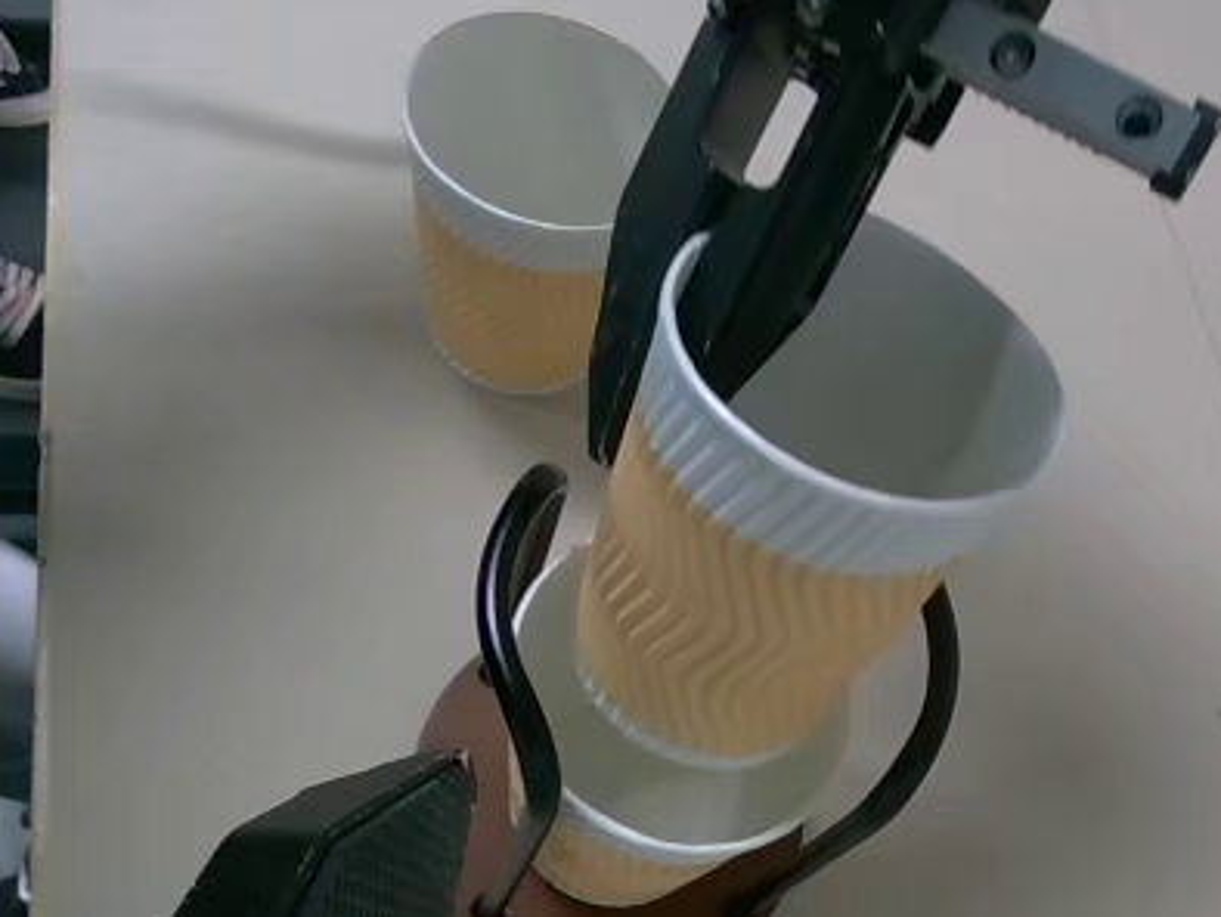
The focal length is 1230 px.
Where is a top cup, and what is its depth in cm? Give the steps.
Location: (531, 113)
Edges: (455, 368), (557, 20)
Size in the image = sqrt((557 - 455)^2 + (368 - 20)^2) = 363 px
Physical size ≈ 10.0 cm
Depth = focal length * physical size / size in the image = 1230 * 10.0 / 363 = 33.9 cm
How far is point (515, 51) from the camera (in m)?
0.327
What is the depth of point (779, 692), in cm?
21.5
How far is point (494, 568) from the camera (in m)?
0.215
